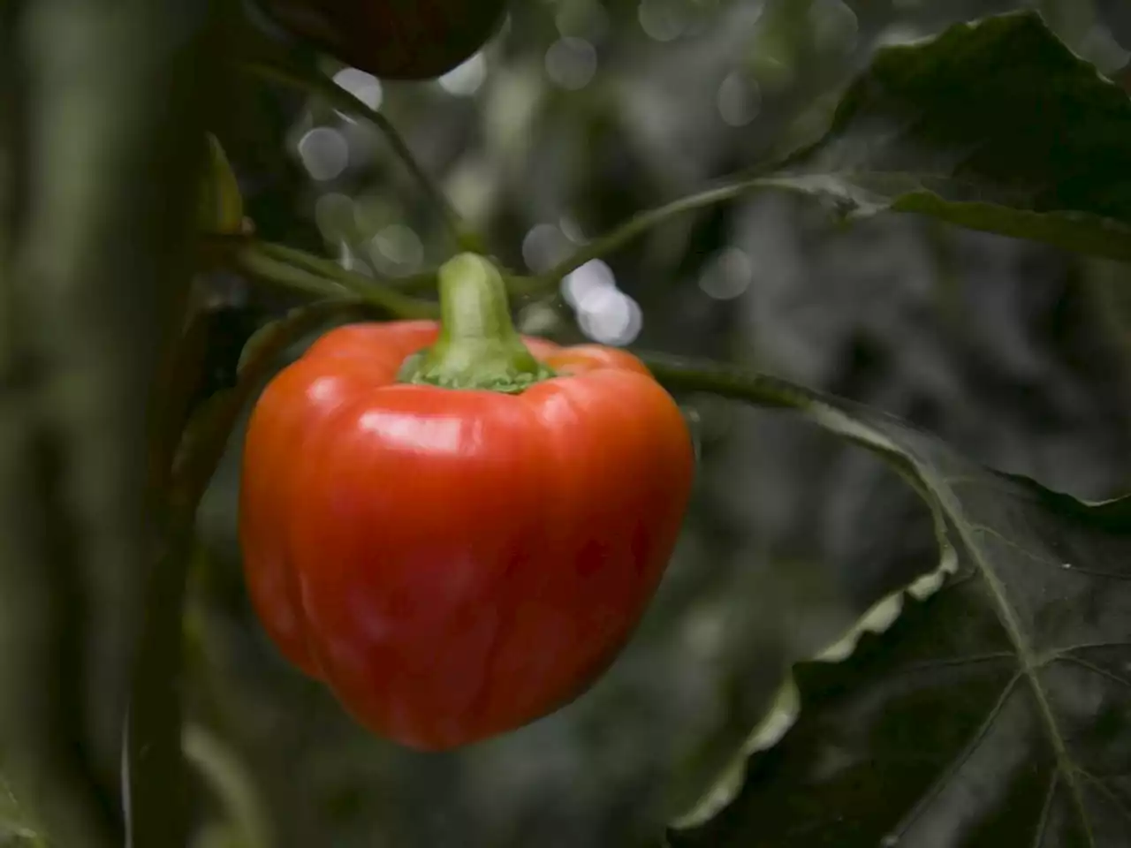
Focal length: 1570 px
### Let me know the depth of the pepper stem at (475, 335). Give it in centimetres. Return JSON.
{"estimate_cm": 29.7}

### Depth to the spot at (1036, 680), please. Give it in centimetres. Return JSON.
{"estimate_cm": 29.0}

### The spot at (133, 404) — depth in centimetres? Return JSON.
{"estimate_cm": 26.0}

### How far does the camera sit from the spot at (1071, 361) in centimetres? Return JSON.
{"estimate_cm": 40.1}

### How far off is the spot at (502, 691) from whoever took this picture in centimetres? Return JSON.
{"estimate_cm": 29.6}

